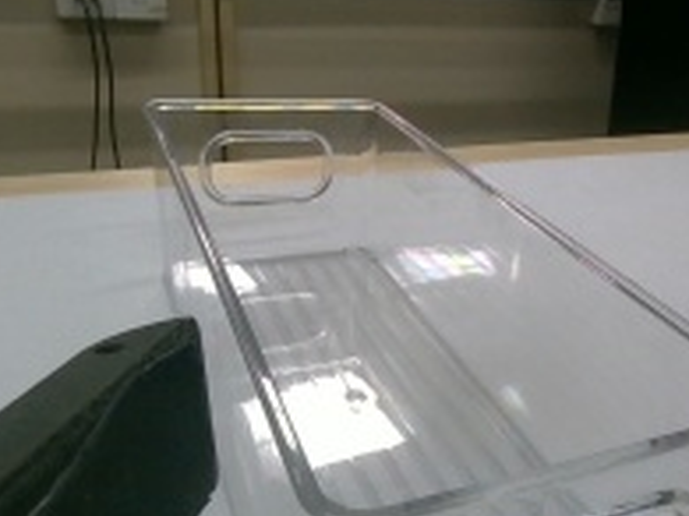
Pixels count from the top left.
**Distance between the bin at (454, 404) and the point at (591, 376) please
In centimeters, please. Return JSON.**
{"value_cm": 7.0}

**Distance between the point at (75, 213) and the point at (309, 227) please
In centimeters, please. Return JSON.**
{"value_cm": 12.7}

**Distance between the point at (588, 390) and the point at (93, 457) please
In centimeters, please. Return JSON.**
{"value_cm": 16.5}

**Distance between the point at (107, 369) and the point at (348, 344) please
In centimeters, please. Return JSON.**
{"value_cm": 22.5}

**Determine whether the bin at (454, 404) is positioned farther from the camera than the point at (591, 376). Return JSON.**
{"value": true}

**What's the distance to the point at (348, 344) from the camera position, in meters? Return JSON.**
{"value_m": 0.304}

